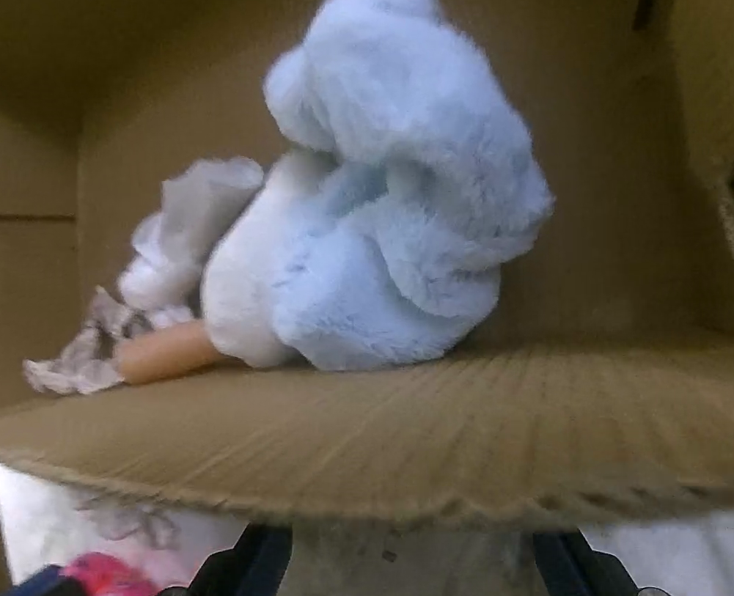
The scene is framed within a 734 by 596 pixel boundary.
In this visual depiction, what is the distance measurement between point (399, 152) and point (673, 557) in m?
0.115

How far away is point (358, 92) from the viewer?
0.234 feet

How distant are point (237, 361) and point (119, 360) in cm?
4.4

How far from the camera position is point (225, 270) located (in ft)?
0.383

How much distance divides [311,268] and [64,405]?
10.5cm

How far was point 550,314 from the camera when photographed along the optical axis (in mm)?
112

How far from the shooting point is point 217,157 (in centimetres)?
17.1

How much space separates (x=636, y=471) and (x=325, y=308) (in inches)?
2.94

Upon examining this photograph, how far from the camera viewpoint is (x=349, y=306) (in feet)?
0.312

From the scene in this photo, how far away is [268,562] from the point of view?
8.9 centimetres

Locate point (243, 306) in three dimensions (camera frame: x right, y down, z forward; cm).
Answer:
(-3.2, 0.1, 11.5)

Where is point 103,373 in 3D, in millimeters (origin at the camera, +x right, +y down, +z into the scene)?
(-101, 23, 150)

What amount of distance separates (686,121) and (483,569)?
13.2cm

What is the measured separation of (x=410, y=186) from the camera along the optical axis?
8.1 cm

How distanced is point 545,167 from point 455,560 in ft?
0.374

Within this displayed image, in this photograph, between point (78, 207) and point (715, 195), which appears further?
point (78, 207)

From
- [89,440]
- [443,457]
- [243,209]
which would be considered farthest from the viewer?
[243,209]

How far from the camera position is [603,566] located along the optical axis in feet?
0.229

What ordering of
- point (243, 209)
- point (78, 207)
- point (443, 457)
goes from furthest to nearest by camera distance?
point (78, 207), point (243, 209), point (443, 457)

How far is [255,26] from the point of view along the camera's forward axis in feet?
0.548

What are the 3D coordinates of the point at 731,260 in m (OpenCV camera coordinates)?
(0.076, -0.013, 0.073)

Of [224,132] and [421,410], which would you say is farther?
[224,132]

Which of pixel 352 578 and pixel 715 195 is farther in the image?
pixel 352 578
